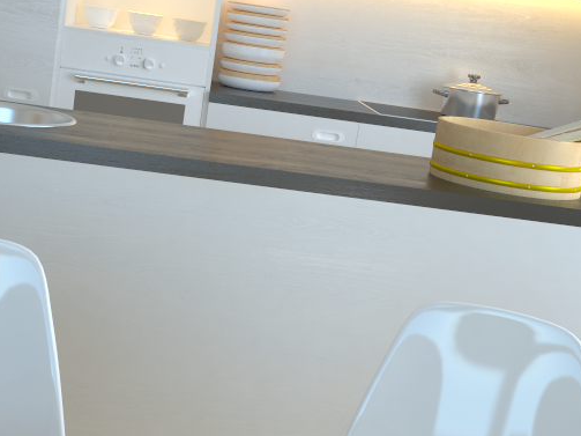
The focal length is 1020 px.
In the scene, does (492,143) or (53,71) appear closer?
(492,143)

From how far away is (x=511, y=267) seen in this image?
2311mm

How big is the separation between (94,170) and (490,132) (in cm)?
91

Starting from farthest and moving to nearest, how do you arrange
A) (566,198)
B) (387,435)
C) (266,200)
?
(566,198) → (266,200) → (387,435)

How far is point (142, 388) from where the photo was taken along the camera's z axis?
2296mm

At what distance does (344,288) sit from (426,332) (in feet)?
2.48

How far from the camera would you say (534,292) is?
233 centimetres

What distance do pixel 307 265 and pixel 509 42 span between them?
2.69 m

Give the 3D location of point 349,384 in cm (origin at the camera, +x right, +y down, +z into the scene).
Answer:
(13, 38, 233)

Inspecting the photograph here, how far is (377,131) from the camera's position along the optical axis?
4.05 m

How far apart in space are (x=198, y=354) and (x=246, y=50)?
2.20 m

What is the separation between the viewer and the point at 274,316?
7.51 feet

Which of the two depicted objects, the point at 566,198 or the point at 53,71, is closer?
the point at 566,198

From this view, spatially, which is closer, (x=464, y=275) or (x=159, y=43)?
(x=464, y=275)

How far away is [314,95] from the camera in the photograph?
458cm

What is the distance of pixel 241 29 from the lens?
425cm

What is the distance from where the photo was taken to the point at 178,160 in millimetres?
2198

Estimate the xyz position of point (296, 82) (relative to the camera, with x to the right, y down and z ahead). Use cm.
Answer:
(3, -61, 457)

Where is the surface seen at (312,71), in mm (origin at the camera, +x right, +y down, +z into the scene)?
(99, -658, 4565)

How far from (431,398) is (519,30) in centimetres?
337

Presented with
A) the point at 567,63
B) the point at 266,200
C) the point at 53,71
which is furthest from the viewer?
the point at 567,63

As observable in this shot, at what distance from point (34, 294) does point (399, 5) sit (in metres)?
3.33

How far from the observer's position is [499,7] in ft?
15.0
